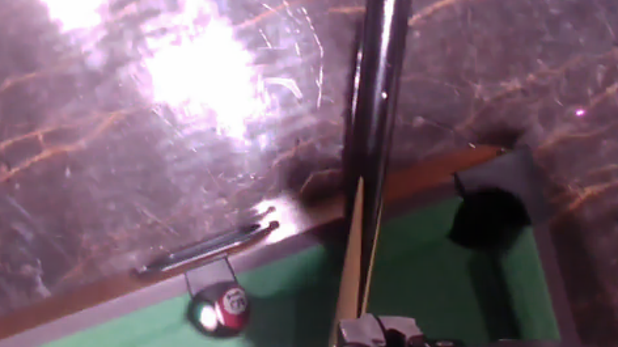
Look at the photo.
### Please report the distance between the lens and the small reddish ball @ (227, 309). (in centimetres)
approx. 29.4 cm

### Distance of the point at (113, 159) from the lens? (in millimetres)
approx. 322 mm

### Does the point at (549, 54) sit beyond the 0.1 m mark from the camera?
yep

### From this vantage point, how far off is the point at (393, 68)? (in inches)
approx. 12.5 in

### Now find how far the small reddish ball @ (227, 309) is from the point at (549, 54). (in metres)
approx. 0.233 m

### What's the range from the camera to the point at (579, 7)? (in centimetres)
approx. 35.8 cm

